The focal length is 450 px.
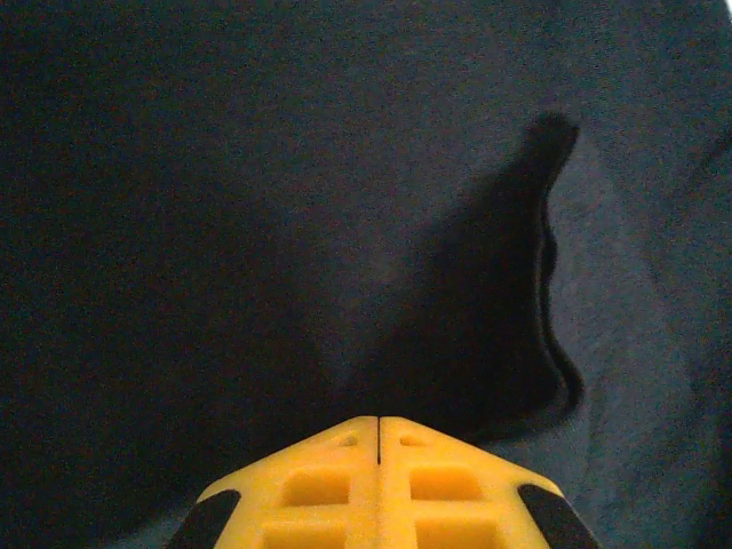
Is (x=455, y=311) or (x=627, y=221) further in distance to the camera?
(x=627, y=221)

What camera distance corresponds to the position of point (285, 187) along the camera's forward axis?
0.333 feet

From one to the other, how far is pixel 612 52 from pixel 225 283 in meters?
0.139

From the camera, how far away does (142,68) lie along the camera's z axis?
0.293 feet

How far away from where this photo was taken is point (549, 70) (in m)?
0.131

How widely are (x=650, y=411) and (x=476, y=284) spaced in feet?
0.263

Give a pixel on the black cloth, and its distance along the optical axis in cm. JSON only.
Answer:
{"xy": [229, 206], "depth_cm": 9.7}

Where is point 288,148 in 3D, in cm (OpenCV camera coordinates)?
(-1.9, -2.9, 10.2)

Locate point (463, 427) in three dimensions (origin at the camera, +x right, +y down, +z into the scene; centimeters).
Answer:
(2.6, 4.2, 12.2)

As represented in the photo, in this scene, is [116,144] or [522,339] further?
[522,339]

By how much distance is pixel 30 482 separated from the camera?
0.084 m

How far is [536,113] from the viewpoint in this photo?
0.130 meters

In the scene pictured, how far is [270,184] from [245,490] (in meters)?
0.063

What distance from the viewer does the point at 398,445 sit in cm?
7.7

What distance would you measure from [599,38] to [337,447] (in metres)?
0.145

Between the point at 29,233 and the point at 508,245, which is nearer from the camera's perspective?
the point at 29,233

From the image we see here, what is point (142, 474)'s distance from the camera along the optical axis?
92mm

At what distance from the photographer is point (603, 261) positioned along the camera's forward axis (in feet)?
0.450
